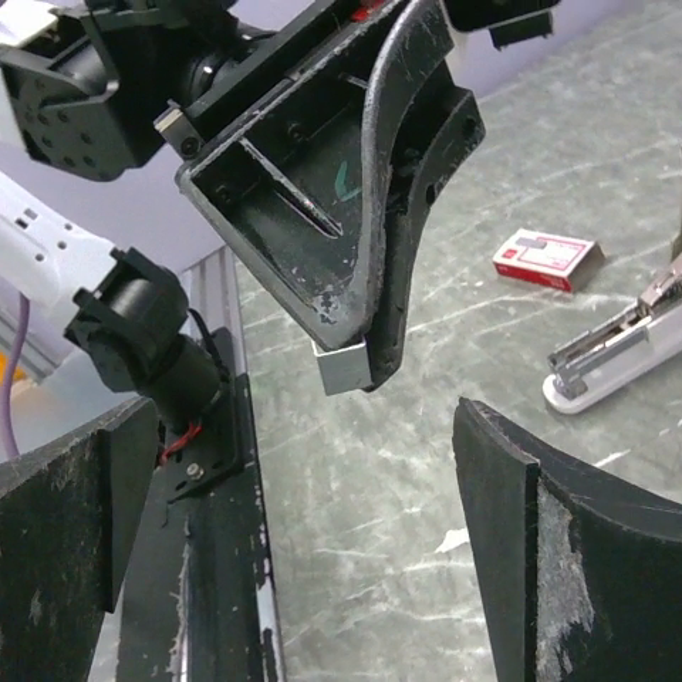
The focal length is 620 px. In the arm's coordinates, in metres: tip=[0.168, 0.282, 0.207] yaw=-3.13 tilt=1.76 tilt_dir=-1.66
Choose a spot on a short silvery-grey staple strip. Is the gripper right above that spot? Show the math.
Short silvery-grey staple strip: pixel (345, 365)
Spot straight below the gripper: below the image
Gap right in the image ≈ 0.012 m
Gap up in the image ≈ 0.012 m
Image right, in the arm's axes = (cos(yaw), sin(yaw)) = (cos(-3.13), sin(-3.13)) = (-1.000, -0.012)
Image up, in the arm's axes = (-sin(yaw), cos(yaw)) = (0.012, -1.000)
Move = gap right * image right + gap up * image up = 0.012 * (-1.000, -0.012) + 0.012 * (0.012, -1.000) = (-0.012, -0.012) m
Goal = tip + move = (0.168, 0.282) + (-0.012, -0.012) = (0.156, 0.270) m
Length of the move = sqrt((-0.012)^2 + (-0.012)^2) = 0.017 m
Lined up (within 0.02 m)? 0.017 < 0.02, so yes
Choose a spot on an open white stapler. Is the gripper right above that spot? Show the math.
Open white stapler: pixel (651, 313)
Spot straight below the gripper: below the image
Gap right in the image ≈ 0.118 m
Gap up in the image ≈ 0.170 m
Image right, in the arm's axes = (cos(yaw), sin(yaw)) = (cos(-3.13), sin(-3.13)) = (-1.000, -0.012)
Image up, in the arm's axes = (-sin(yaw), cos(yaw)) = (0.012, -1.000)
Move = gap right * image right + gap up * image up = 0.118 * (-1.000, -0.012) + 0.170 * (0.012, -1.000) = (-0.116, -0.171) m
Goal = tip + move = (0.168, 0.282) + (-0.116, -0.171) = (0.052, 0.111) m
Length of the move = sqrt((-0.116)^2 + (-0.171)^2) = 0.207 m
Lined up (within 0.02 m)? 0.207 >= 0.02, so no
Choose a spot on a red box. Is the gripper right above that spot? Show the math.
Red box: pixel (547, 256)
Spot straight below the gripper: below the image
Gap right in the image ≈ 0.086 m
Gap up in the image ≈ 0.276 m
Image right, in the arm's axes = (cos(yaw), sin(yaw)) = (cos(-3.13), sin(-3.13)) = (-1.000, -0.012)
Image up, in the arm's axes = (-sin(yaw), cos(yaw)) = (0.012, -1.000)
Move = gap right * image right + gap up * image up = 0.086 * (-1.000, -0.012) + 0.276 * (0.012, -1.000) = (-0.083, -0.277) m
Goal = tip + move = (0.168, 0.282) + (-0.083, -0.277) = (0.085, 0.005) m
Length of the move = sqrt((-0.083)^2 + (-0.277)^2) = 0.289 m
Lined up (within 0.02 m)? 0.289 >= 0.02, so no
